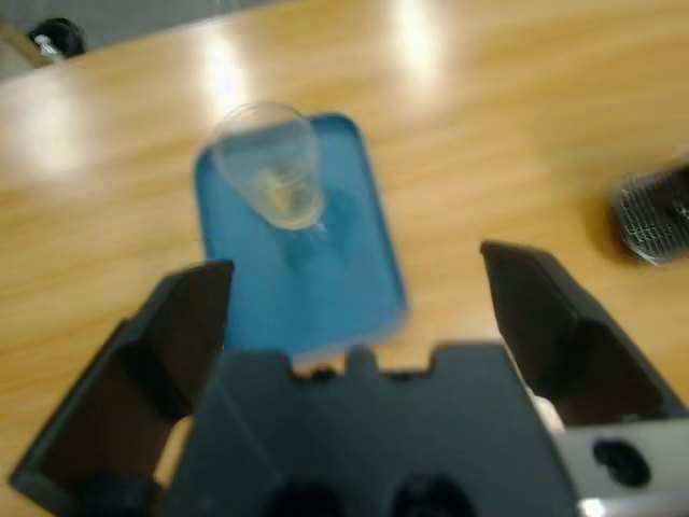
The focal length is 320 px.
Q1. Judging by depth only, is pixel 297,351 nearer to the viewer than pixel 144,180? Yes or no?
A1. yes

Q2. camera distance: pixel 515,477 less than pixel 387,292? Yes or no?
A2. yes

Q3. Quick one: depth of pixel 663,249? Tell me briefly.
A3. Depth: 26.1 cm.

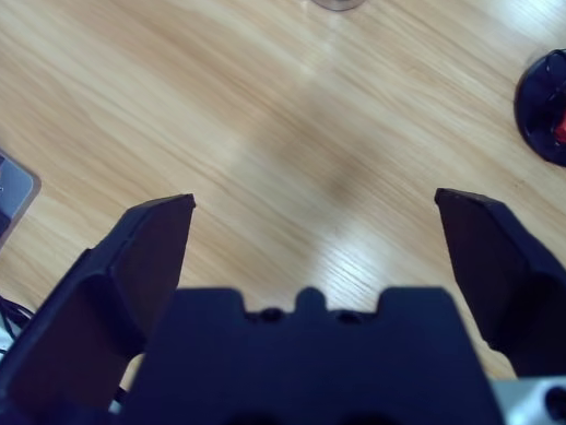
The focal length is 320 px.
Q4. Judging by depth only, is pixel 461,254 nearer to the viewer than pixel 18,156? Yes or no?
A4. yes

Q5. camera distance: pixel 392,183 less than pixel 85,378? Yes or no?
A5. no

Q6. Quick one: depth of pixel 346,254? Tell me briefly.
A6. Depth: 29.3 cm.

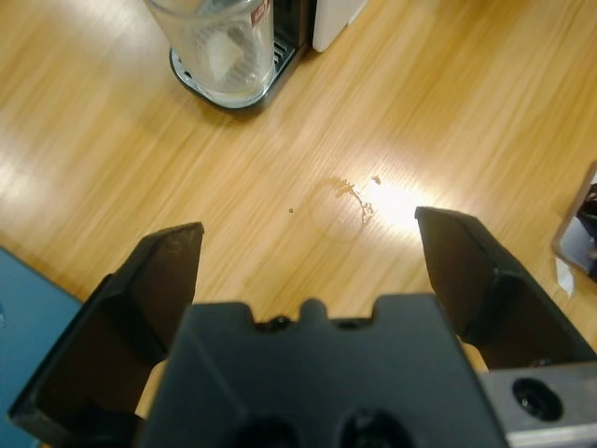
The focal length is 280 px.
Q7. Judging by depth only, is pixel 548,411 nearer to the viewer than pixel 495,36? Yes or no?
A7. yes

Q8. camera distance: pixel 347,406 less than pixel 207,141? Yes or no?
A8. yes

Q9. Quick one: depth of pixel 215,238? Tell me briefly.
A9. Depth: 23.9 cm.

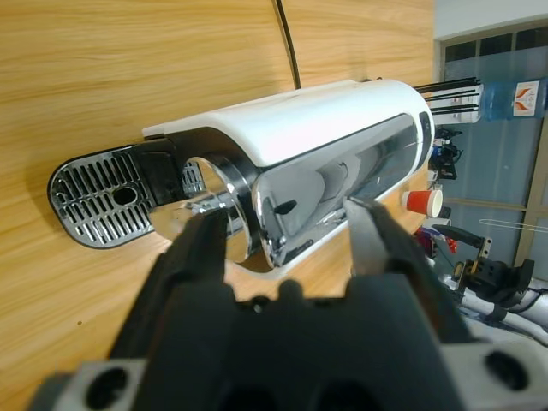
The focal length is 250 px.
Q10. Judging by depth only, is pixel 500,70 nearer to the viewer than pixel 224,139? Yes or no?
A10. no

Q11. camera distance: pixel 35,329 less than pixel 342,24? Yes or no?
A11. yes

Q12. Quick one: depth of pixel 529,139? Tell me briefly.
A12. Depth: 200.6 cm.

